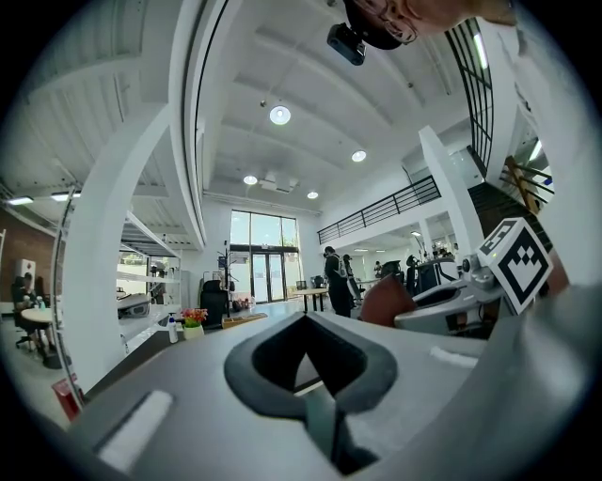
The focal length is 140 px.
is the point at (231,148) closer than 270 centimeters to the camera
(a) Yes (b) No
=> (b) No
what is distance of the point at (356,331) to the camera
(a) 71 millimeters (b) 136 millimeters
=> (a) 71 millimeters
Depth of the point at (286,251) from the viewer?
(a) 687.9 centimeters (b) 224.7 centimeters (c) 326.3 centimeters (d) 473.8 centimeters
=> (a) 687.9 centimeters
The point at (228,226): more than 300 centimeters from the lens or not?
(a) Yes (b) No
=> (a) Yes
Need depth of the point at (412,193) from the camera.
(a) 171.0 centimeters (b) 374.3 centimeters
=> (b) 374.3 centimeters
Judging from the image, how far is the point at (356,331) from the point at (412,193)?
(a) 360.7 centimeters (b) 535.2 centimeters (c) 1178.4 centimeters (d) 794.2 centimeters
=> (b) 535.2 centimeters
